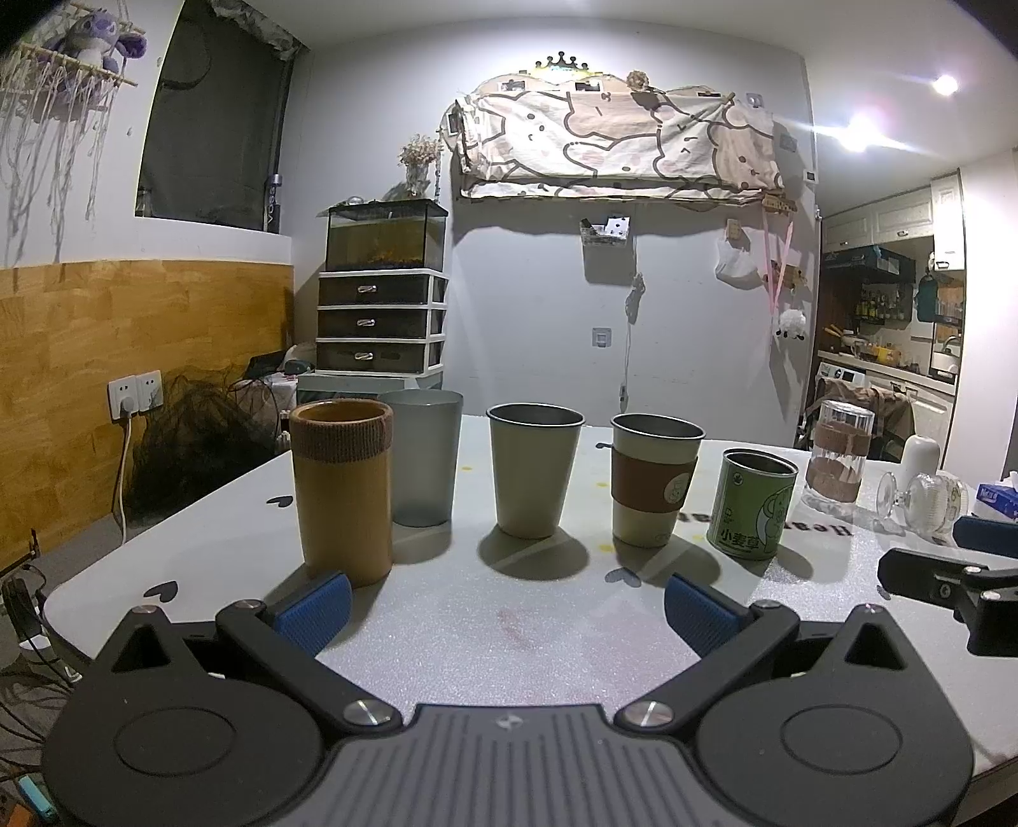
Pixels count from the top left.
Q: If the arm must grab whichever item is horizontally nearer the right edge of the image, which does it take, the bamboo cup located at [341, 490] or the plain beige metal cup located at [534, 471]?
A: The plain beige metal cup.
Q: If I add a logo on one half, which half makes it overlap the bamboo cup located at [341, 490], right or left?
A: Left.
